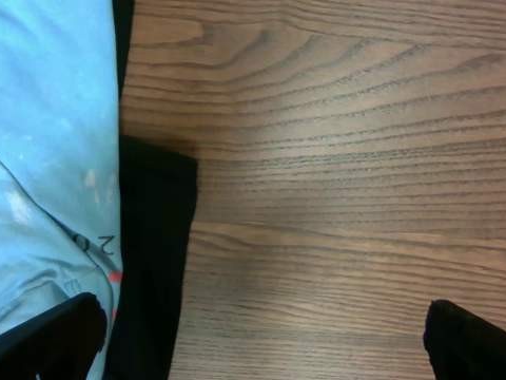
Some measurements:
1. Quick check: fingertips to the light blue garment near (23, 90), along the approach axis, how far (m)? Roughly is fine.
Moving straight along its axis, the tool tip reaches the level of the light blue garment near (23, 90) after 0.13 meters.
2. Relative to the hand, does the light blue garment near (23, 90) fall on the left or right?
To bring the tool in line with the light blue garment near (23, 90), nudge it left.
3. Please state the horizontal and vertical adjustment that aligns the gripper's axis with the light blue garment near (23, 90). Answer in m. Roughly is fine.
In the gripper's own frame, pointing the fingers straight at the light blue garment near (23, 90) calls for a shift of 0.14 meters to the left and 0.04 meters up.
